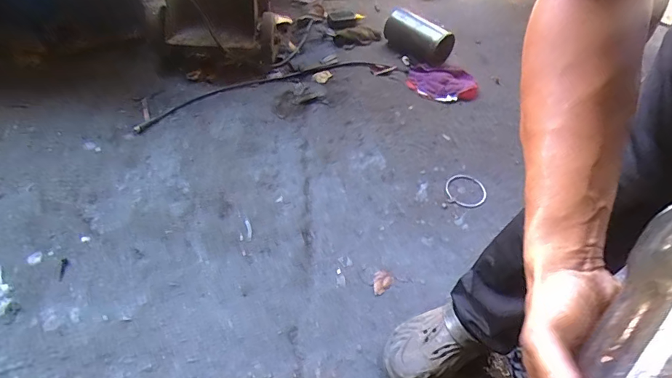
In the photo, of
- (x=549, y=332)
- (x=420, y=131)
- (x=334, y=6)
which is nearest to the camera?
(x=549, y=332)

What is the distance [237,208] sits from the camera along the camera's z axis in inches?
37.62

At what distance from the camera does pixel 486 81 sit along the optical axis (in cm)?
131.6

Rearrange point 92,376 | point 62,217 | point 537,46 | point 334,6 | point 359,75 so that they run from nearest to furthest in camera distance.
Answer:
point 537,46 < point 92,376 < point 62,217 < point 359,75 < point 334,6

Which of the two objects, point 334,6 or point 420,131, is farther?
point 334,6

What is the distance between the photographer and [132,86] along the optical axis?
126.8cm

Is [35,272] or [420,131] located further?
[420,131]

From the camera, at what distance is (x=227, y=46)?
125.0 cm

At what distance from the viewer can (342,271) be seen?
2.863 feet

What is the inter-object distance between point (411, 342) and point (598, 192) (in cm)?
51.6

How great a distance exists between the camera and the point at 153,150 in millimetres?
1052

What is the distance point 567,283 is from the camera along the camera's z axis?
0.935 ft

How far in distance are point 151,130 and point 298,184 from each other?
0.43 meters

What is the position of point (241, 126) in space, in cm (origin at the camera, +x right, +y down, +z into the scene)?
(-25.0, -16.7, 112.1)

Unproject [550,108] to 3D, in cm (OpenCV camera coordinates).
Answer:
(16.3, -6.1, 32.2)

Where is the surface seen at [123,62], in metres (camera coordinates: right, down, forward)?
(-0.606, -0.361, 1.203)

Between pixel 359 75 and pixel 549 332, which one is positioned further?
pixel 359 75

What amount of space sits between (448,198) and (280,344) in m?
0.52

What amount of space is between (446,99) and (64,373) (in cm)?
112.1

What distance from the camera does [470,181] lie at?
106.2cm

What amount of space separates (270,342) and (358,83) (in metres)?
0.81

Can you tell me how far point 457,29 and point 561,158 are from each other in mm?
1340

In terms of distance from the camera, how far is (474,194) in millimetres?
1036
